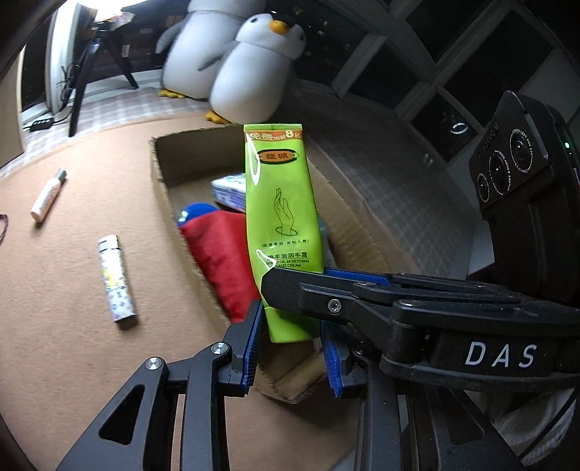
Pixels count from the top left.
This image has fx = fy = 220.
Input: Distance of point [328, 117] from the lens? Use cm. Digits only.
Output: 54.7
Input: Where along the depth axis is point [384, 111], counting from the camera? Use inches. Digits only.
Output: 42.0
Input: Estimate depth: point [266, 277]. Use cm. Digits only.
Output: 9.5
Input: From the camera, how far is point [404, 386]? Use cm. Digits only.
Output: 5.9
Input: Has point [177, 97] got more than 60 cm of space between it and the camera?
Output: no
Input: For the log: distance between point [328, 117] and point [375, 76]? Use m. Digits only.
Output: 0.636
